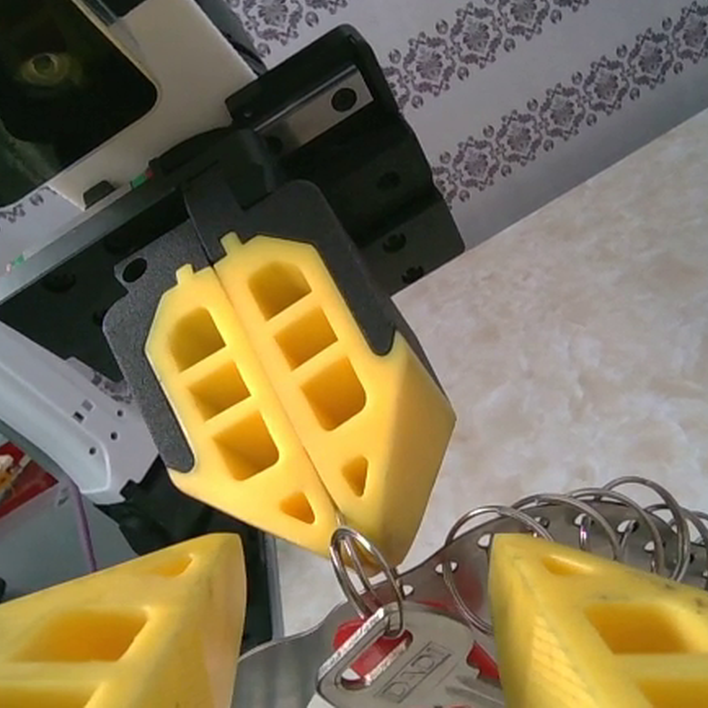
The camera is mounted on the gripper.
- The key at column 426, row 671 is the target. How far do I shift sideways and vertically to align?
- I'd say 0.010 m to the right and 0.028 m down.
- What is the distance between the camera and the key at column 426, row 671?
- I'd estimate 0.108 m.
